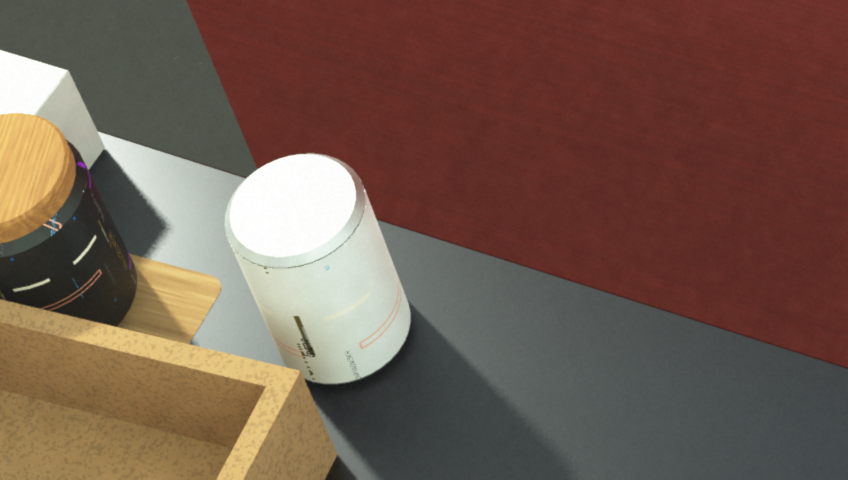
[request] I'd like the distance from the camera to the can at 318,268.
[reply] 1.51 metres
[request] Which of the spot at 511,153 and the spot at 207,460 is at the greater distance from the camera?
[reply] the spot at 511,153
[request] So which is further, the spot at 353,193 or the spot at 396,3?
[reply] the spot at 396,3
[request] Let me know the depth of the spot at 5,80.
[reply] 1.68 metres
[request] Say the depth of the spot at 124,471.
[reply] 1.58 metres
